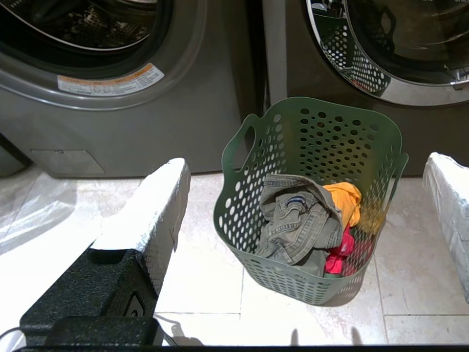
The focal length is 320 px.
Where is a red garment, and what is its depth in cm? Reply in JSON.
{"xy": [340, 252], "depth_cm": 73.9}
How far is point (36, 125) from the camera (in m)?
0.774
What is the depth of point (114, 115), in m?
0.753
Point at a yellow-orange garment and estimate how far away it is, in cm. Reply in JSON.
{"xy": [344, 191], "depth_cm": 79.9}
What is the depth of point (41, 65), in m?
0.684
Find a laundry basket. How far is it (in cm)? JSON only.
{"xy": [329, 142], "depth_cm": 78.3}
